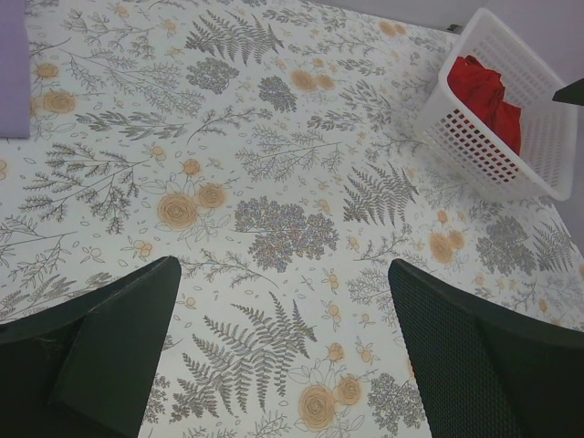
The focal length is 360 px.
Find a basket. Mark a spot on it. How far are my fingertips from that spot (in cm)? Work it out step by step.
Where the fingertips would meet: at (281, 265), depth ≈ 14.9 cm
Basket: at (511, 154), depth ≈ 48.7 cm
Forward = object depth - fingertip depth = 48.7 - 14.9 = 33.8 cm
Right of the fingertips ≈ 31.3 cm
Down from the fingertips ≈ -11.1 cm
Total distance = √(forward² + right² + down²) = √(33.8² + 31.3² + (-11.1)²) = 47.4 cm
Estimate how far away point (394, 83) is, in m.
0.626
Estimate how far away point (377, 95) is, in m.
0.587
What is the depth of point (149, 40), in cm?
43.2
